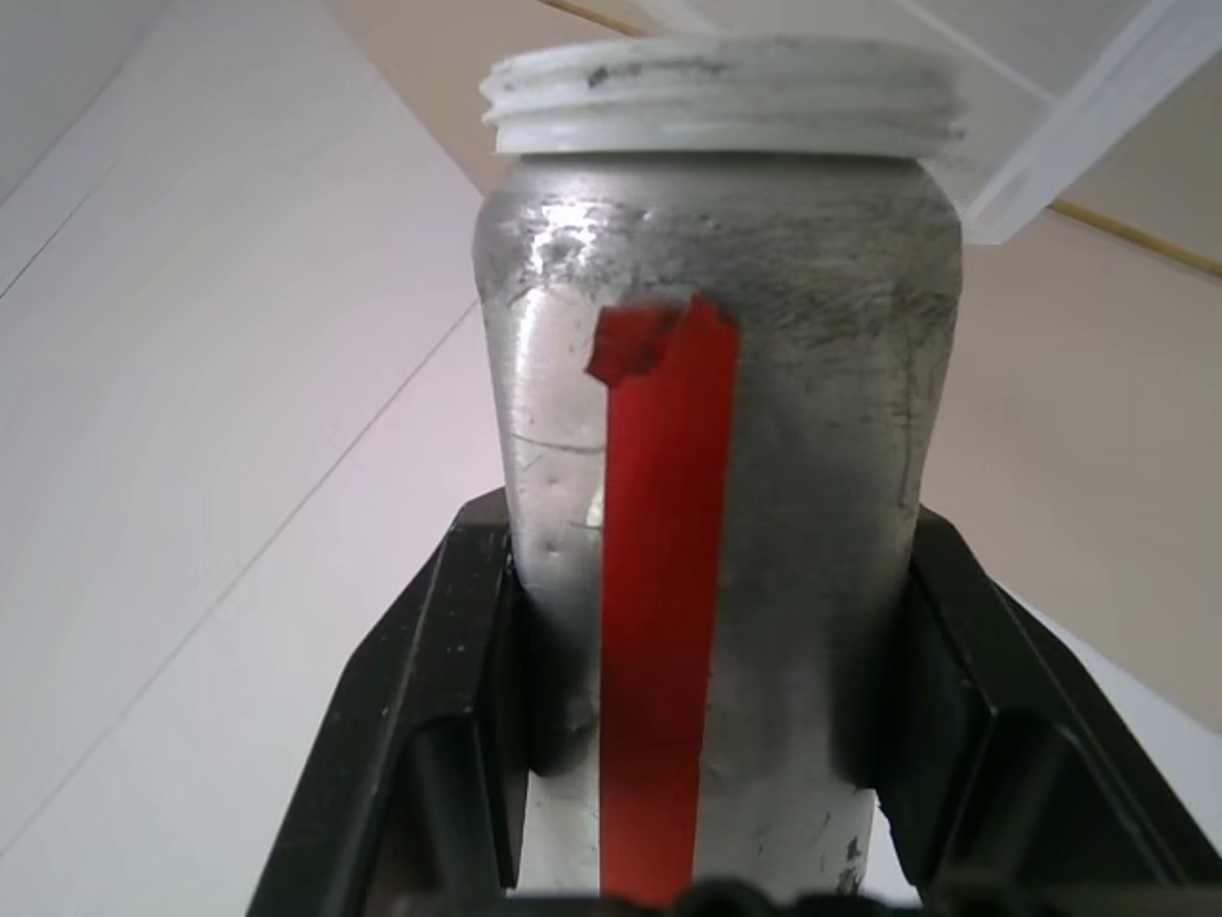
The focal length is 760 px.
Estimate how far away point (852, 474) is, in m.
0.062
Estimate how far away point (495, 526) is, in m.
0.079
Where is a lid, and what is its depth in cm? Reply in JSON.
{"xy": [694, 94], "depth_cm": 5.7}
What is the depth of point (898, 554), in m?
0.068
